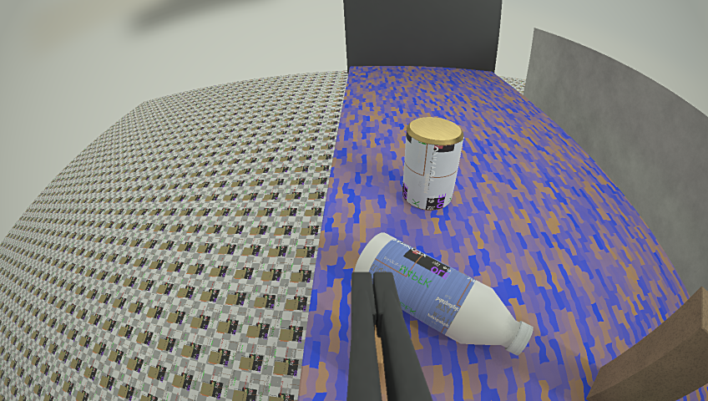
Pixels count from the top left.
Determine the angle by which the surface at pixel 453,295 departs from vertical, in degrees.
~71°
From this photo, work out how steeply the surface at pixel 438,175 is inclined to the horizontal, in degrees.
~90°
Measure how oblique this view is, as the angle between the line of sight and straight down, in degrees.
~50°
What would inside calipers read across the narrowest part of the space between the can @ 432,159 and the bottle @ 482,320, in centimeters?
~9.3 cm
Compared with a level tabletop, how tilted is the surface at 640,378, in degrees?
~90°
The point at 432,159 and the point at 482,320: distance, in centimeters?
~19.3 cm
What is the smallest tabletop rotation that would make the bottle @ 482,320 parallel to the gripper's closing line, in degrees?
~39°
